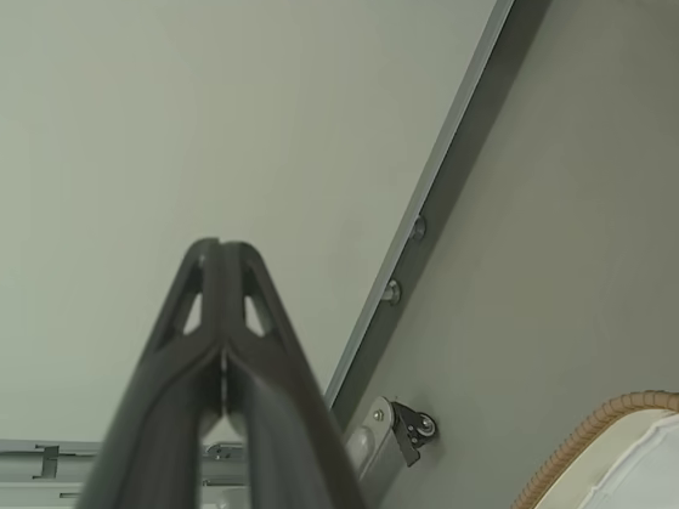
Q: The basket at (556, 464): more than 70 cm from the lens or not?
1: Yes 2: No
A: 2: No
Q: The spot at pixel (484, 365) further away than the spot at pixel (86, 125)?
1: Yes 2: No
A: 1: Yes
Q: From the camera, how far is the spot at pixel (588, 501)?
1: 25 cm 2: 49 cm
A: 2: 49 cm
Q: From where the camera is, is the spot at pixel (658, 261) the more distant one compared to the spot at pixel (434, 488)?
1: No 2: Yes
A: 1: No
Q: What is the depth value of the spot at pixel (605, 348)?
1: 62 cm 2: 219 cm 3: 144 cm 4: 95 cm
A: 1: 62 cm
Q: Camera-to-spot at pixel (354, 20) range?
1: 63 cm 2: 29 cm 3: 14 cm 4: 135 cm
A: 1: 63 cm
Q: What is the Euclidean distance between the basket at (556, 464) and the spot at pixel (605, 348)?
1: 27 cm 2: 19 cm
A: 2: 19 cm
